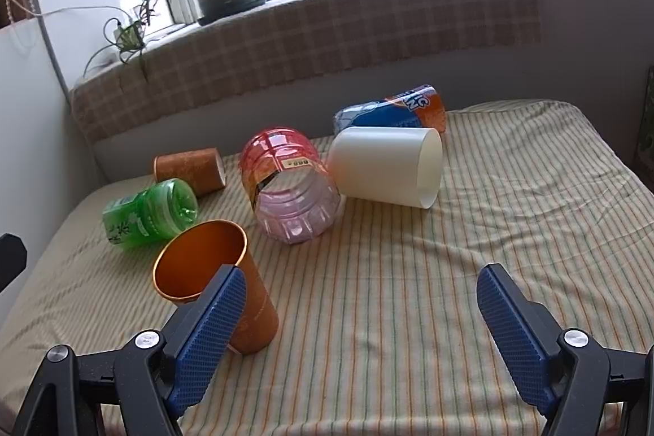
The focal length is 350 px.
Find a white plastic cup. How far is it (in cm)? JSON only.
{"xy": [379, 164], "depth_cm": 30.3}
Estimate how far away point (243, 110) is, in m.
0.579
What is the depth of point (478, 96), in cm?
56.9
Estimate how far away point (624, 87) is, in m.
0.552
